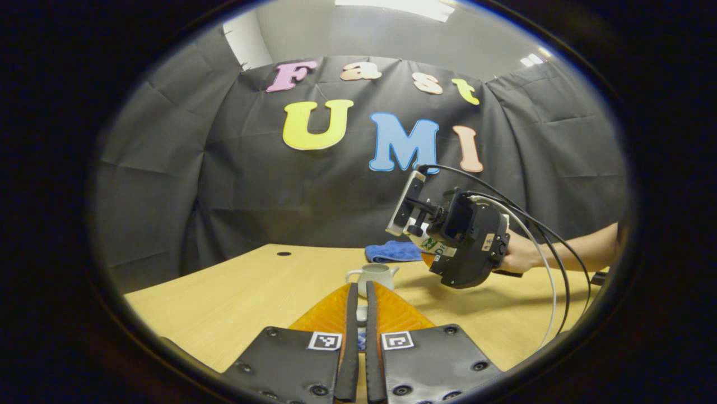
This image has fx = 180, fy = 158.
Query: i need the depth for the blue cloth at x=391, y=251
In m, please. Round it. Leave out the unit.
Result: 0.63
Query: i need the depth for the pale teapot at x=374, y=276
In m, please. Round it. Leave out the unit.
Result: 0.34
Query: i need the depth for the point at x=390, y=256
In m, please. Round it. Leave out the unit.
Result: 0.61
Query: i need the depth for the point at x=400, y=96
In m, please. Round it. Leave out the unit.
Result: 0.79
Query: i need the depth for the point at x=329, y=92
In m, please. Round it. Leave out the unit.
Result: 0.77
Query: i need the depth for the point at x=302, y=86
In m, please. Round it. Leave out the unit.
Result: 0.76
